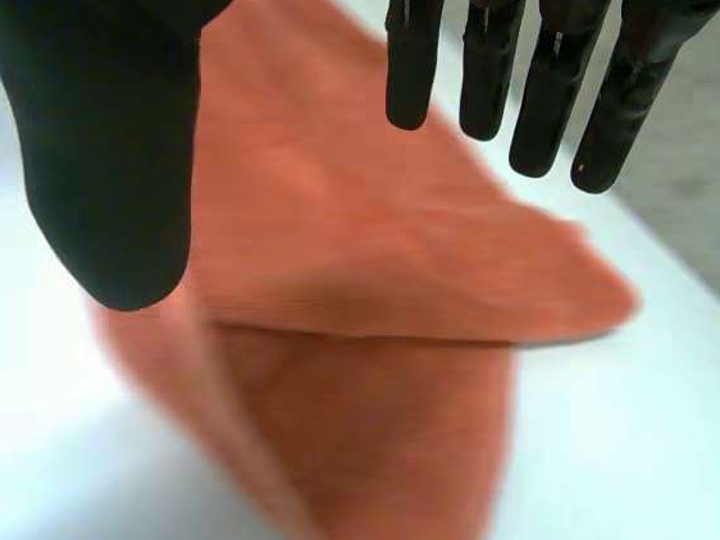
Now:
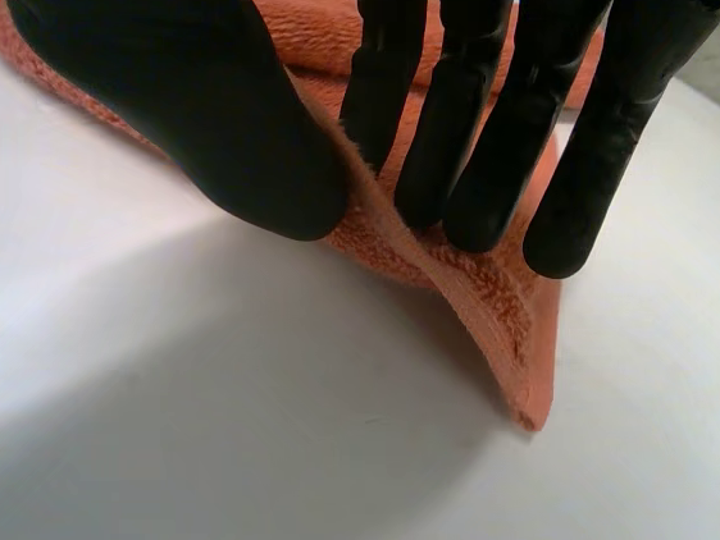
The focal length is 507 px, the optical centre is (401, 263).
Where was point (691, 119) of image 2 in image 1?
[652, 281]
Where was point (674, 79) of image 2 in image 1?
[647, 234]
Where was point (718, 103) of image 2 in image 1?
[682, 260]
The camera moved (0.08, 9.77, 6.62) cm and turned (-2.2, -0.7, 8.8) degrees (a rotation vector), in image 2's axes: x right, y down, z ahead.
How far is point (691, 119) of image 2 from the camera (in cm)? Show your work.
Match in image 1: (652, 281)
Lens distortion: small
Corrected for the turn = (652, 281) rotated by (2.2, 0.7, -8.8) degrees = (658, 222)
Parallax in y = 222 - 119 = 103 px
Pixels from centre = 222 - 263 = -41 px
Depth = (focal length × move down - pixels from centre × move ahead) / parallax = (507 × 9.77 - (-41) × 6.62) / 103 = (4953.39 - (-271.42)) / 103 = 5224.81 / 103 = 50.7 cm
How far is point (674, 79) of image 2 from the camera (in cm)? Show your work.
Match in image 1: (647, 234)
Lens distortion: small
Corrected for the turn = (647, 234) rotated by (2.2, 0.7, -8.8) degrees = (647, 176)
Parallax in y = 176 - 79 = 97 px
Pixels from centre = 176 - 263 = -87 px
Depth = (focal length × move down - pixels from centre × move ahead) / parallax = (507 × 9.77 - (-87) × 6.62) / 97 = (4953.39 - (-575.94)) / 97 = 5529.33 / 97 = 57.0 cm
